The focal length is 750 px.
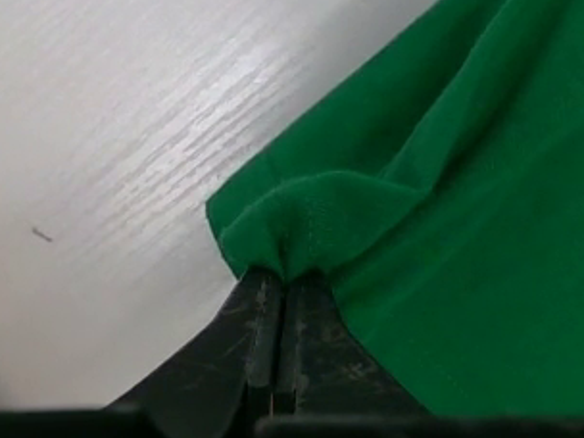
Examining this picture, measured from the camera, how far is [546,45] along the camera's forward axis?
0.603 ft

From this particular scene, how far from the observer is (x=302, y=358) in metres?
0.095

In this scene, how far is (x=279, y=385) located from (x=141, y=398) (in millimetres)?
16

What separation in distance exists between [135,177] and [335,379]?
13.2 centimetres

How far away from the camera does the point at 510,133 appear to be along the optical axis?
18.9 cm

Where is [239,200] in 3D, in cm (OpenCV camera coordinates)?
(-1.4, -0.5, 20.3)

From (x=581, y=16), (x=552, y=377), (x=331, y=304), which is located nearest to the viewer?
(x=331, y=304)

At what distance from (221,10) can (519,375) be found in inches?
5.01

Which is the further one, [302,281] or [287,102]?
[287,102]

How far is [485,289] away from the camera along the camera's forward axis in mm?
200

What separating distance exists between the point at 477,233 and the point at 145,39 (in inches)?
3.97

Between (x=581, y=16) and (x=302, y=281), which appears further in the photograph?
(x=581, y=16)

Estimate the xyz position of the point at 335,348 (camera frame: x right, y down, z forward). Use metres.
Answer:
(0.006, 0.017, 0.098)

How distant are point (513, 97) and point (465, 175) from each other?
0.076ft

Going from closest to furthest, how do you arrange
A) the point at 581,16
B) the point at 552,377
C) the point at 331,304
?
the point at 331,304 < the point at 581,16 < the point at 552,377

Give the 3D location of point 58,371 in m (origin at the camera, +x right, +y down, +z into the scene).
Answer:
(-0.067, 0.044, 0.221)

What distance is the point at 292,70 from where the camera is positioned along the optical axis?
196mm

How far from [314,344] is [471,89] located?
0.105m

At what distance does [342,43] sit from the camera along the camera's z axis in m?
0.194

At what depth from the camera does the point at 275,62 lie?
0.644 feet

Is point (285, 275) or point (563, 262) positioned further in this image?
point (563, 262)

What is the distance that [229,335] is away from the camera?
0.340 ft

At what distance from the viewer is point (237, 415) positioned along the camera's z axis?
75 mm
